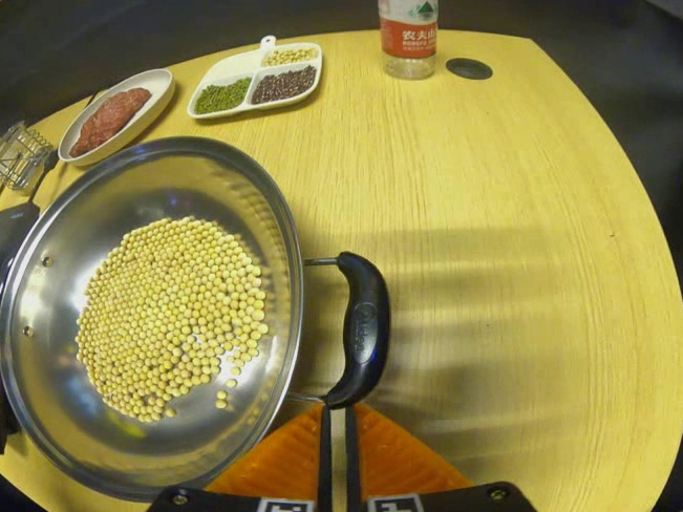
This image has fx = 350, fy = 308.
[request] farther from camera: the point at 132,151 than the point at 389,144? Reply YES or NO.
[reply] NO
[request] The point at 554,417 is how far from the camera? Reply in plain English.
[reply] It's about 16.6 cm away.
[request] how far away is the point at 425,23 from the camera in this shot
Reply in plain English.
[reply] Roughly 25.1 cm.
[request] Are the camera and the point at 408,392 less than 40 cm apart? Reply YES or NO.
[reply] YES
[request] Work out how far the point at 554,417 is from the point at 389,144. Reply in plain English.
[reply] I get 27.8 cm.
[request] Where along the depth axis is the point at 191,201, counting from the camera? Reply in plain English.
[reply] About 25.1 cm.
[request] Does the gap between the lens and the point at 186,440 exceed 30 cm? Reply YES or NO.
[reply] NO
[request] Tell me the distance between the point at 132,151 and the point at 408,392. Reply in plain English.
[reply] They're about 28.5 cm apart.
